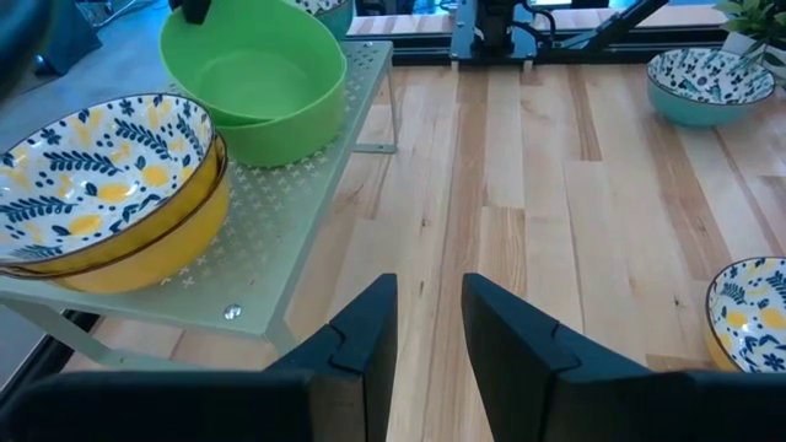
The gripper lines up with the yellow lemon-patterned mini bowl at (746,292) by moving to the right.
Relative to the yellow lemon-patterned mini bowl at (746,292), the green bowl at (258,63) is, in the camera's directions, 37.2 cm to the left, 17.7 cm up and 0.7 cm forward.
